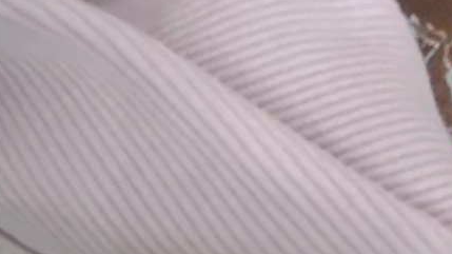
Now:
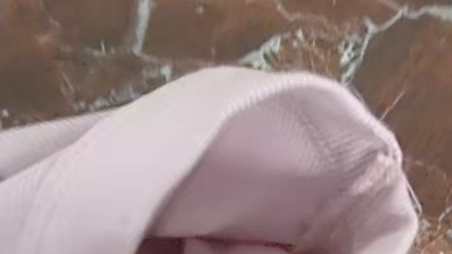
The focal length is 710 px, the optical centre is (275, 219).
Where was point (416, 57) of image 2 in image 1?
out of view
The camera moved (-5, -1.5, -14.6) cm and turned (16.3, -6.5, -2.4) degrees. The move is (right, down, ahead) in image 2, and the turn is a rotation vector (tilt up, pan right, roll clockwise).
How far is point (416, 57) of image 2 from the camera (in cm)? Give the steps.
Match in image 1: out of view, so can't triangulate
Estimated depth ≈ 29.6 cm
